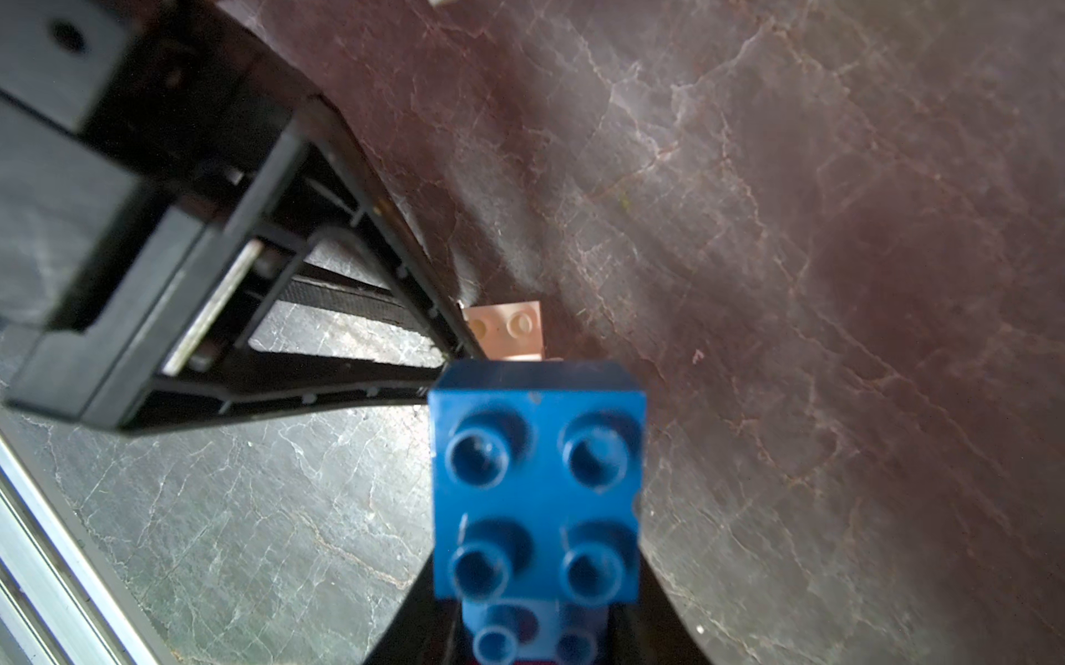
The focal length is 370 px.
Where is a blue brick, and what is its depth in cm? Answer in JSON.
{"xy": [571, 640], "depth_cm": 6.8}
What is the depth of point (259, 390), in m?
0.08
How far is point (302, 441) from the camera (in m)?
0.17
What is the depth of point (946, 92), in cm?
14.3
